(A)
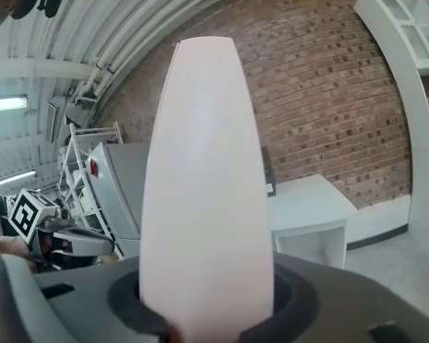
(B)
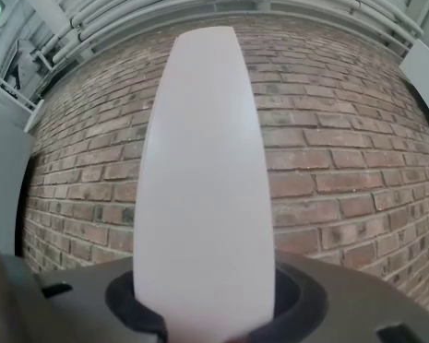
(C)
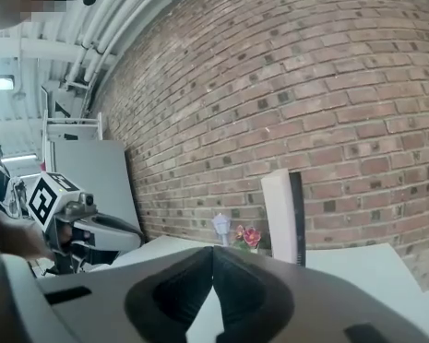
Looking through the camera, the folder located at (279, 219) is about 0.25 m away.
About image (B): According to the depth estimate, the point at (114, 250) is 0.27 m from the camera.
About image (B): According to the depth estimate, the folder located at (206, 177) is 0.06 m from the camera.
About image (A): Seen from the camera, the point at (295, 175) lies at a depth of 0.97 m.
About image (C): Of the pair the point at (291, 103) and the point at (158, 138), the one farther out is the point at (158, 138).
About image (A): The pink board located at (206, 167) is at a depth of 0.07 m.
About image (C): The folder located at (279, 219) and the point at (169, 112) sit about 0.76 m from each other.
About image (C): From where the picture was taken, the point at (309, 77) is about 0.39 m away.
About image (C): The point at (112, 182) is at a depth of 0.86 m.
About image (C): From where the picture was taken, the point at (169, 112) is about 0.74 m away.
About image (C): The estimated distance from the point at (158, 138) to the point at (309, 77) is 0.81 m.
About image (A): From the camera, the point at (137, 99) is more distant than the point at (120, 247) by 0.24 m.
